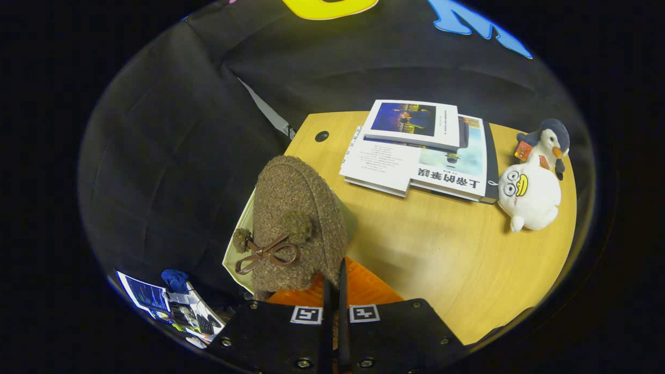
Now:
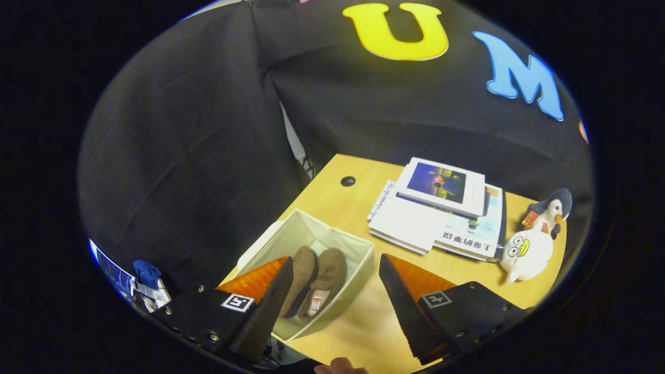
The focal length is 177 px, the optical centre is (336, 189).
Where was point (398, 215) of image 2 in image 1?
[366, 157]
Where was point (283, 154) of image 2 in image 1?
[263, 129]
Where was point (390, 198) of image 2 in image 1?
[358, 143]
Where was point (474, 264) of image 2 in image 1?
[467, 205]
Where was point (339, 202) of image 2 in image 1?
[315, 158]
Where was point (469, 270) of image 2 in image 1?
[463, 212]
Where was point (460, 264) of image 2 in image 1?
[449, 206]
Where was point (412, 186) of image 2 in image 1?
[376, 126]
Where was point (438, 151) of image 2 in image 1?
[405, 92]
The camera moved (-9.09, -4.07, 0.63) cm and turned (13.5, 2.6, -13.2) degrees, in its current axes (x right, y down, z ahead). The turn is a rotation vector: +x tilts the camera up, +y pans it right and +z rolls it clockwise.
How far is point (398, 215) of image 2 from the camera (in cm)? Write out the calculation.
Same point in image 1: (366, 157)
Lens distortion: small
Corrected for the turn = (366, 157) rotated by (-13.5, -2.6, 13.2) degrees = (359, 205)
Shift in x = 359 - 398 = -39 px
Pixels from centre = 359 - 336 = 23 px
Depth = (focal length * move right - pixels from centre * move ahead) / shift = (177 * (-9.09) - 23 * 0.63) / (-39) = (-1608.93 - 14.49) / (-39) = -1623.42 / (-39) = 41.6 cm
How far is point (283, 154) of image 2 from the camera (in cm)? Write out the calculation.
Same point in image 1: (263, 129)
Lens distortion: too large to triangulate
Estimated depth ≈ 97.4 cm
